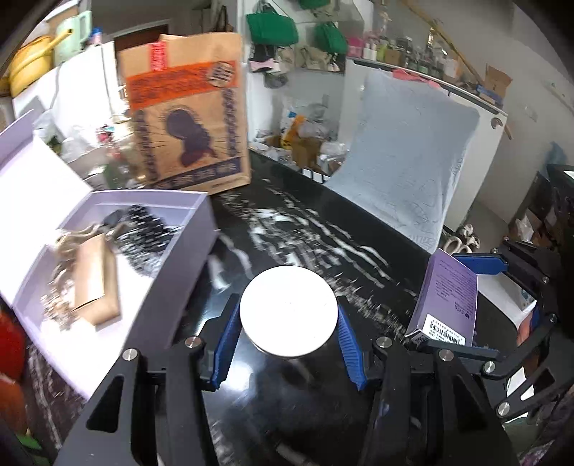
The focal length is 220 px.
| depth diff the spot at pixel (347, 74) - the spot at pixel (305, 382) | 41.9in. |
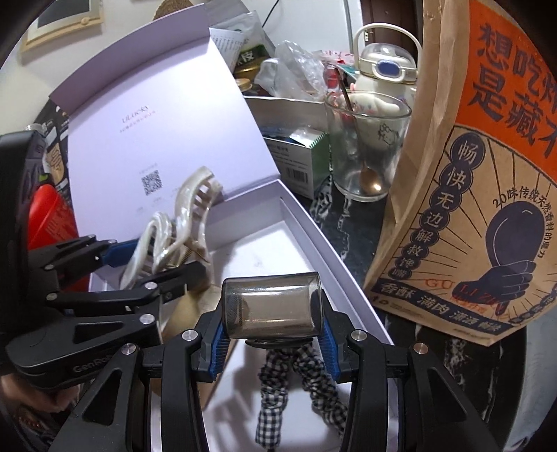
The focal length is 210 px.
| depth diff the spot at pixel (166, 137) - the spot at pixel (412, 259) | 2.8in. |
